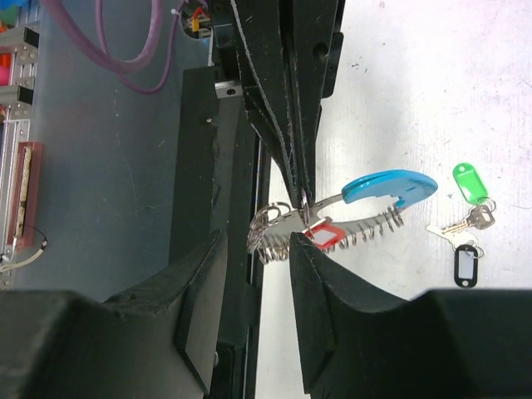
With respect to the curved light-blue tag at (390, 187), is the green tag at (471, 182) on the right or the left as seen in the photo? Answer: right
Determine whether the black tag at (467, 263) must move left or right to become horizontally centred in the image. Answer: left
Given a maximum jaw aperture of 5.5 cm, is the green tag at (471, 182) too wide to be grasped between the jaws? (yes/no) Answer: no
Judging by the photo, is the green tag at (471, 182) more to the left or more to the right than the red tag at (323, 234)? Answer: right
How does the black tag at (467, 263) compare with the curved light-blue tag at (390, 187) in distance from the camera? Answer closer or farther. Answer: farther
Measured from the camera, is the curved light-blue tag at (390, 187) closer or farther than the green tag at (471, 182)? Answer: closer
